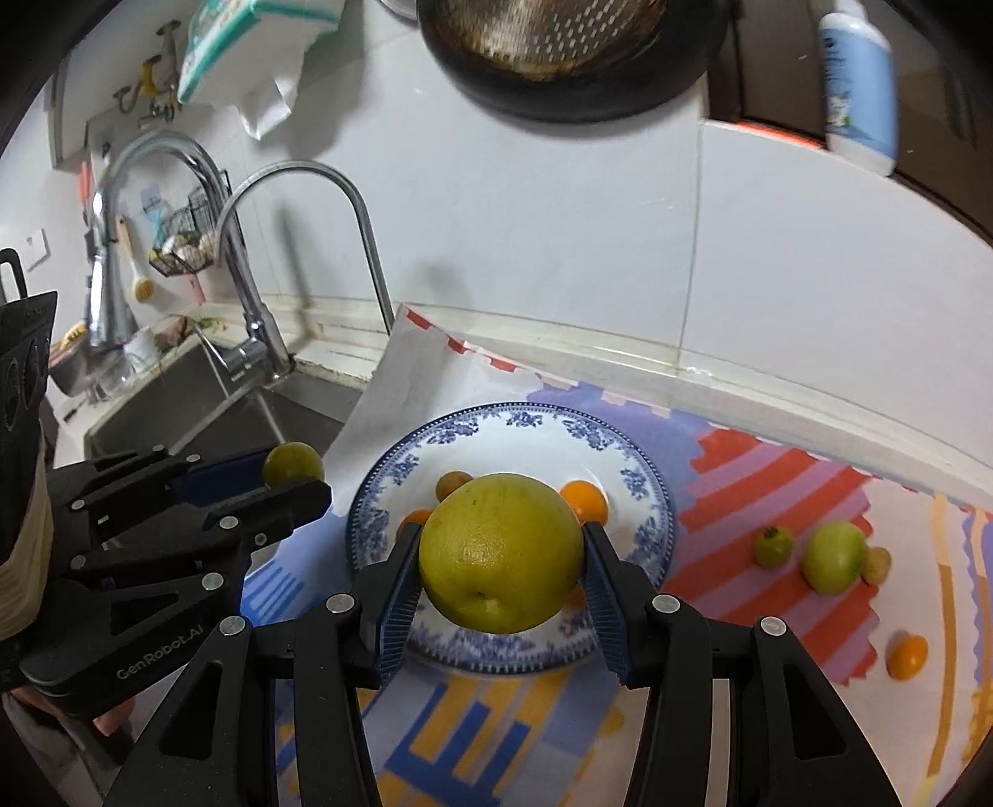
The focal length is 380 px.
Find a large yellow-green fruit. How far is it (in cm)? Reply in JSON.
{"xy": [501, 547], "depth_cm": 9.0}
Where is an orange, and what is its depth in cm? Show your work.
Location: (584, 497)
Endpoints: (572, 481), (603, 524)
Apparent span = sqrt((603 - 572)^2 + (524 - 481)^2) = 53 px
Real span ≈ 3.3 cm
Distance from the camera = focal length * real span / apparent span = 380 * 3.3 / 53 = 23.7 cm
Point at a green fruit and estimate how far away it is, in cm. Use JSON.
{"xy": [774, 547], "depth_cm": 18.7}
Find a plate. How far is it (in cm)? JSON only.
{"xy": [553, 444], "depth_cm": 29.6}
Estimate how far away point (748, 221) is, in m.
0.193
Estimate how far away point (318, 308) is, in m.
0.492
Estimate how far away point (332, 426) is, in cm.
38.2
